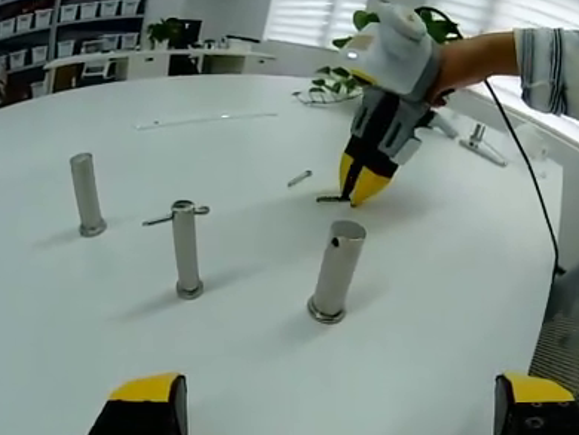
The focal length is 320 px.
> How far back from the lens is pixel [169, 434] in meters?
~0.069 m.
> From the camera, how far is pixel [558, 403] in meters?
~0.060 m.
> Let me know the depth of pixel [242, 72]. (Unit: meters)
~3.050 m.
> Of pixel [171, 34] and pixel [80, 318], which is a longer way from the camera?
Pixel [171, 34].
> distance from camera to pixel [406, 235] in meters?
~0.301 m.
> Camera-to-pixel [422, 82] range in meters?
~0.236 m.
